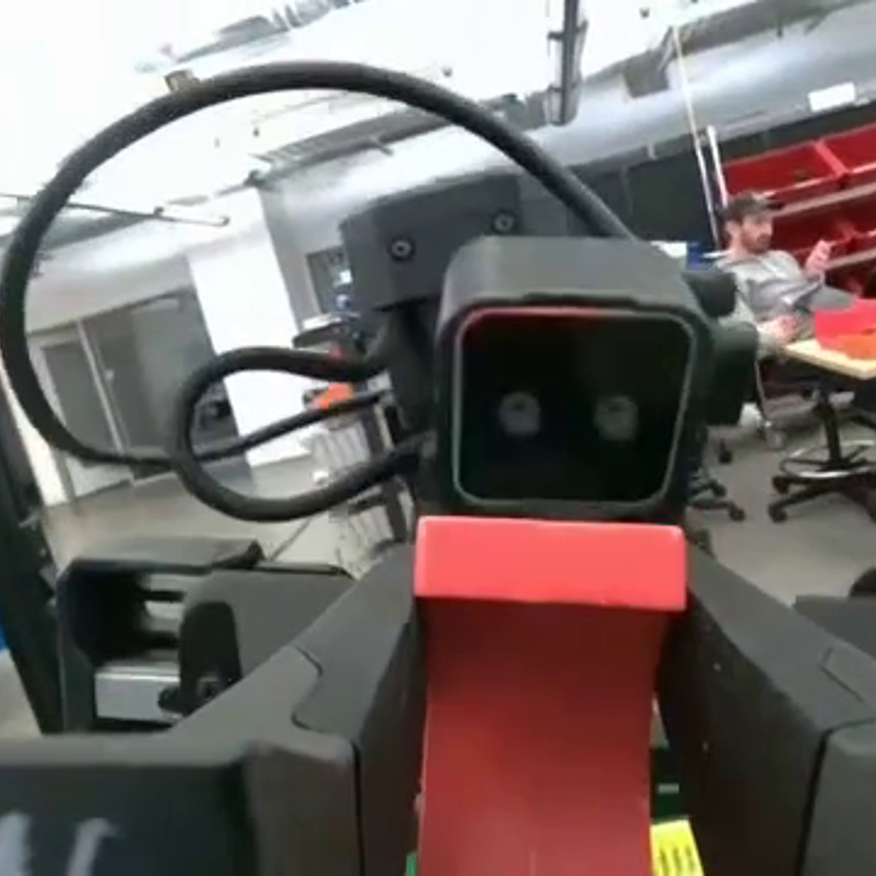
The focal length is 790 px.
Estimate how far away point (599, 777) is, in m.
0.096
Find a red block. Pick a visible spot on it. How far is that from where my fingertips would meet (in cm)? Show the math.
Where the fingertips would meet: at (526, 578), depth ≈ 10.9 cm
Red block: at (551, 597), depth ≈ 8.7 cm
Forward = object depth − fingertip depth = 8.7 − 10.9 = -2.2 cm
Right of the fingertips ≈ 0.1 cm
Down from the fingertips ≈ -0.2 cm
Distance = √(forward² + right² + down²) = √((-2.2)² + 0.1² + (-0.2)²) = 2.2 cm
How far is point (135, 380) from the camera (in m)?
4.782
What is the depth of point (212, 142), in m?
4.708
